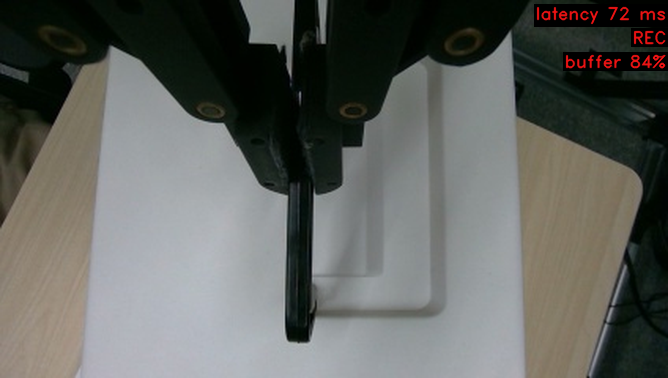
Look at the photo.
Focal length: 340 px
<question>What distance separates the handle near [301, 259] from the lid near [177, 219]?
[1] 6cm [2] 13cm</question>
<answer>1</answer>
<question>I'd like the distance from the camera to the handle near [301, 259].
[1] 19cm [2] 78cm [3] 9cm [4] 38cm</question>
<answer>3</answer>
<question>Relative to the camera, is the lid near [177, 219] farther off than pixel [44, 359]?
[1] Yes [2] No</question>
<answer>2</answer>
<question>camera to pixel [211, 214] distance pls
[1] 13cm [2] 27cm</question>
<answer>1</answer>
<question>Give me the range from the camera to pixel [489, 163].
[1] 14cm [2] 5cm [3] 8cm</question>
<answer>1</answer>
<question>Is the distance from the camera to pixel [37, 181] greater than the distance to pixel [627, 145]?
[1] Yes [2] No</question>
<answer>2</answer>
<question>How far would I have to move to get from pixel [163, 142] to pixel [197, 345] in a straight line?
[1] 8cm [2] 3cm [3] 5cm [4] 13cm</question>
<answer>1</answer>
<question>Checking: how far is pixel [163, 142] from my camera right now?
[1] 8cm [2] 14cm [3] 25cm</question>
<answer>2</answer>
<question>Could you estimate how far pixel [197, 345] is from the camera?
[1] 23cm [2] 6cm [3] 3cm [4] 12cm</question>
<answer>4</answer>
